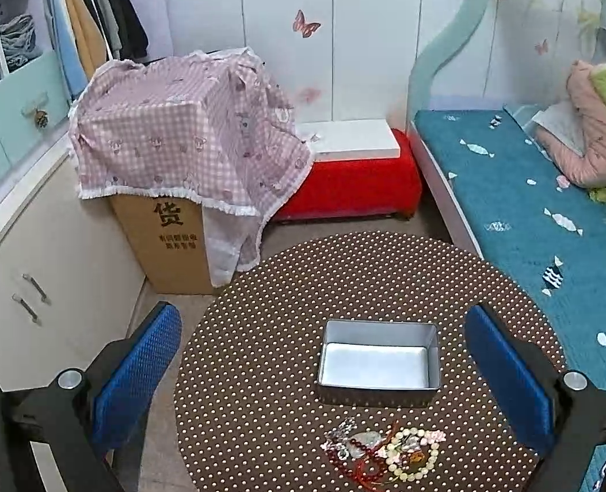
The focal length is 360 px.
pixel of the teal-mattress bed = [525, 204]
relative depth the point at [101, 130] wrt the point at [231, 395] (metres) = 0.44
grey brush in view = NO
rectangular metal tin in view = YES
